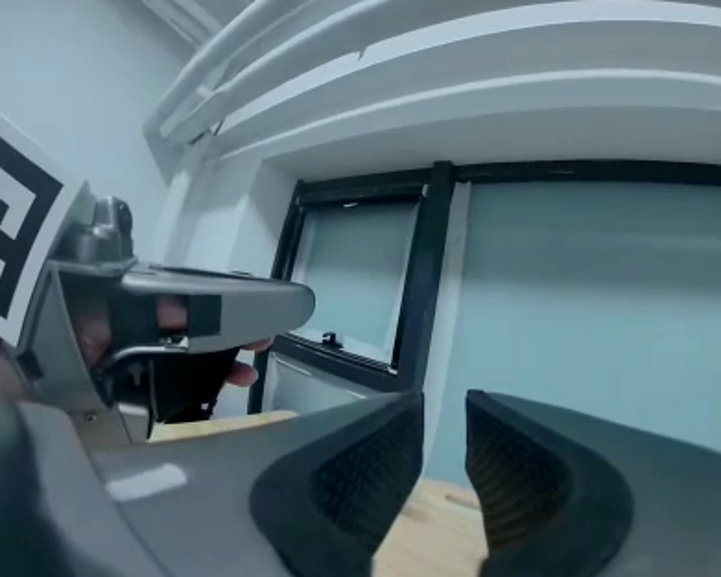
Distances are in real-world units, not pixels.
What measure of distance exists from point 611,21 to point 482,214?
80.2 centimetres

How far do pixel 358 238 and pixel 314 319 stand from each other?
47.3 cm

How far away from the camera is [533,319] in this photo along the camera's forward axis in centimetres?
81.9

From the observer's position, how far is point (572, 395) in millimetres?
699

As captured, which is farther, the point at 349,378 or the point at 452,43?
the point at 349,378

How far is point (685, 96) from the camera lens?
11.41 inches

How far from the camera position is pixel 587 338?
2.276 ft

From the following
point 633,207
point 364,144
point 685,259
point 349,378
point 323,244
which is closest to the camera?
point 685,259

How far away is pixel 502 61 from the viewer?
0.629 m

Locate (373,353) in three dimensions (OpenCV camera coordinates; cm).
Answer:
(5.0, 28.0, 121.5)

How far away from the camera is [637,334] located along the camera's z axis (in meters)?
0.588

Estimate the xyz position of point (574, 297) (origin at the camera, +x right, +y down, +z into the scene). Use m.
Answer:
(0.693, 0.050, 0.737)

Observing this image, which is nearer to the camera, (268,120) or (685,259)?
(685,259)

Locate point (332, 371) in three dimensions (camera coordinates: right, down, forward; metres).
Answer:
(-0.129, 0.367, 1.261)

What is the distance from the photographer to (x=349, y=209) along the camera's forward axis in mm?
1427

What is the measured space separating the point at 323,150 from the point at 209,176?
116.3 cm

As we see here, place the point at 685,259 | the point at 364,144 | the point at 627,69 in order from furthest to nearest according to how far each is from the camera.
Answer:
the point at 364,144
the point at 685,259
the point at 627,69

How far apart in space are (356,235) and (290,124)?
2.280 feet

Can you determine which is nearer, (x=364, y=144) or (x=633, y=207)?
(x=633, y=207)

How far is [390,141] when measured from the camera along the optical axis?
3.191 feet

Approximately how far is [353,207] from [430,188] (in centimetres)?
45.8

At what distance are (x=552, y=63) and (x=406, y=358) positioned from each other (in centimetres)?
113.2

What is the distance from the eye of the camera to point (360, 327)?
1.280 meters
